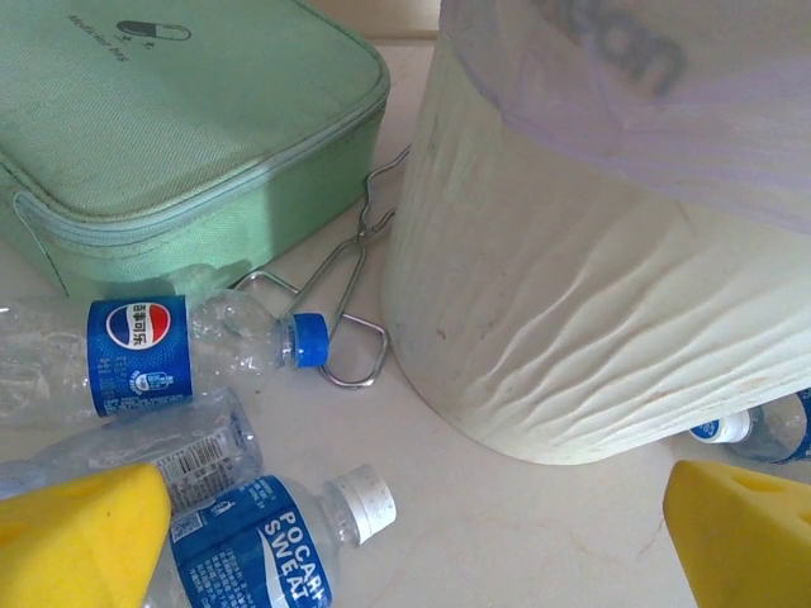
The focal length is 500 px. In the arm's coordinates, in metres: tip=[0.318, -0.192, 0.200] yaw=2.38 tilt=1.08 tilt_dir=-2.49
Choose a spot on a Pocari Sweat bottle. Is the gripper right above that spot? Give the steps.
Pocari Sweat bottle: at (273, 546)
Where the gripper would land: (328, 571)
Gap right in the picture ≈ -0.022 m
Gap up in the picture ≈ 0.008 m
Picture right, in the arm's axes = (cos(yaw), sin(yaw)) = (cos(2.38), sin(2.38)) = (-0.724, 0.690)
Picture up, in the arm's axes = (-sin(yaw), cos(yaw)) = (-0.690, -0.724)
Move = gap right · picture right + gap up · picture up = -0.022 · (-0.724, 0.690) + 0.008 · (-0.690, -0.724) = (0.010, -0.021) m
New position = tip + move = (0.318, -0.192) + (0.010, -0.021) = (0.328, -0.213) m
Length of the move = √(0.010² + (-0.021)²) = 0.023 m
Lined up (within 0.02 m)? 0.023 ≥ 0.02, so no
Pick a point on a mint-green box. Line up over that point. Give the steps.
Mint-green box: at (166, 127)
Where the gripper would land: (328, 571)
Gap right in the picture ≈ -0.103 m
Gap up in the picture ≈ 0.192 m
Picture right, in the arm's axes = (cos(yaw), sin(yaw)) = (cos(2.38), sin(2.38)) = (-0.724, 0.690)
Picture up, in the arm's axes = (-sin(yaw), cos(yaw)) = (-0.690, -0.724)
Move = gap right · picture right + gap up · picture up = -0.103 · (-0.724, 0.690) + 0.192 · (-0.690, -0.724) = (-0.058, -0.210) m
New position = tip + move = (0.318, -0.192) + (-0.058, -0.210) = (0.260, -0.402) m
Length of the move = √((-0.058)² + (-0.210)²) = 0.218 m
Lined up before moving (within 0.02 m)? 0.218 ≥ 0.02, so no
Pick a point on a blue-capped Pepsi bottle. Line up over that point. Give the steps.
Blue-capped Pepsi bottle: at (141, 356)
Where the gripper would land: (328, 571)
Gap right in the picture ≈ -0.091 m
Gap up in the picture ≈ 0.083 m
Picture right, in the arm's axes = (cos(yaw), sin(yaw)) = (cos(2.38), sin(2.38)) = (-0.724, 0.690)
Picture up, in the arm's axes = (-sin(yaw), cos(yaw)) = (-0.690, -0.724)
Move = gap right · picture right + gap up · picture up = -0.091 · (-0.724, 0.690) + 0.083 · (-0.690, -0.724) = (0.009, -0.123) m
New position = tip + move = (0.318, -0.192) + (0.009, -0.123) = (0.327, -0.315) m
Length of the move = √(0.009² + (-0.123)²) = 0.123 m
Lined up before moving (within 0.02 m)? 0.123 ≥ 0.02, so no
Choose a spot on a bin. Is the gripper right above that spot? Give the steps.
Bin: at (570, 318)
Where the gripper would land: (328, 571)
Gap right in the picture ≈ 0.070 m
Gap up in the picture ≈ 0.072 m
Picture right, in the arm's axes = (cos(yaw), sin(yaw)) = (cos(2.38), sin(2.38)) = (-0.724, 0.690)
Picture up, in the arm's axes = (-sin(yaw), cos(yaw)) = (-0.690, -0.724)
Move = gap right · picture right + gap up · picture up = 0.070 · (-0.724, 0.690) + 0.072 · (-0.690, -0.724) = (-0.100, -0.004) m
New position = tip + move = (0.318, -0.192) + (-0.100, -0.004) = (0.218, -0.196) m
Length of the move = √((-0.100)² + (-0.004)²) = 0.100 m
Lined up (within 0.02 m)? 0.100 ≥ 0.02, so no
